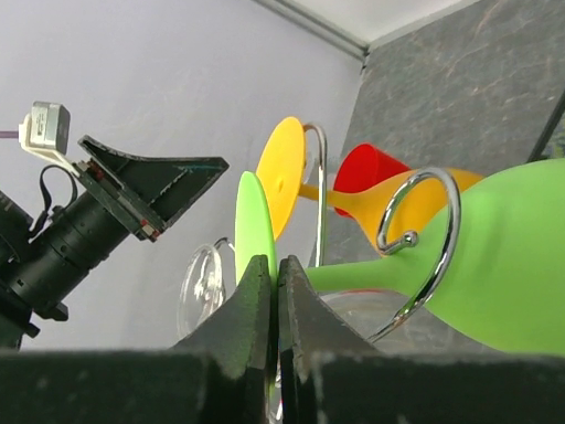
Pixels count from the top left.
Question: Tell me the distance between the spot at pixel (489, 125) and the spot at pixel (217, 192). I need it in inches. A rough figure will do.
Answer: About 19 inches, straight-line.

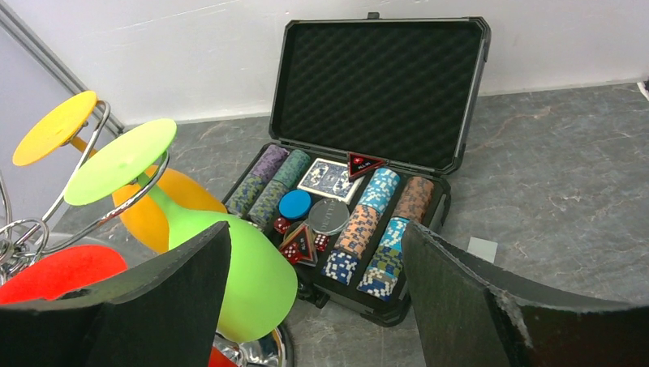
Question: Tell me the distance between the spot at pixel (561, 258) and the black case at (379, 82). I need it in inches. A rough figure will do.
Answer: About 13 inches, straight-line.

